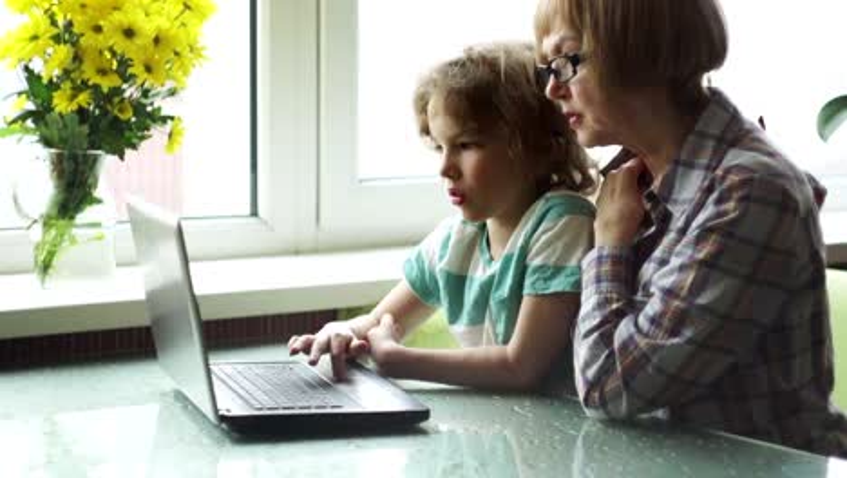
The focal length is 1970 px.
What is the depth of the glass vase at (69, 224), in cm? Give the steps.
Opposite edges: (43, 147), (43, 285)
True size ≈ 21.8 cm
Size in pixels = 285 − 147 = 138 px
Distance from the camera = focal length × true size ÷ size in pixels = 1970 × 21.8 ÷ 138 = 311.2 cm
